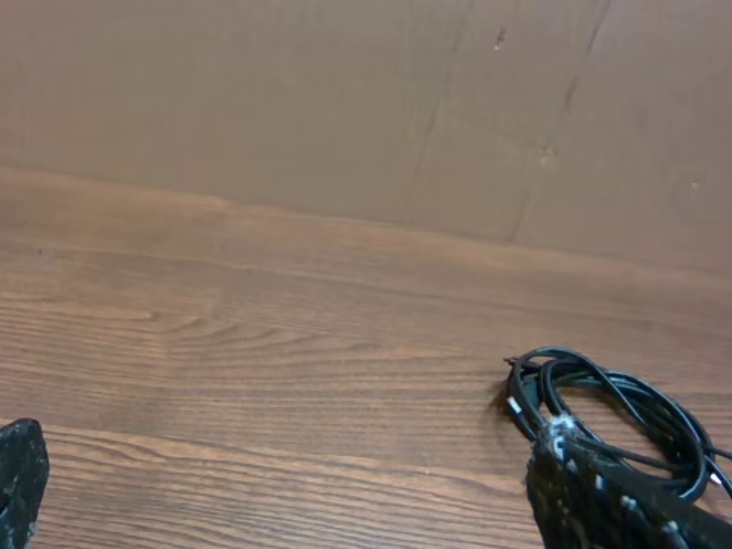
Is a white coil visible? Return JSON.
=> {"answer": false}
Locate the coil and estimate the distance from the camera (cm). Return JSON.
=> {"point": [606, 404], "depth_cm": 38.3}
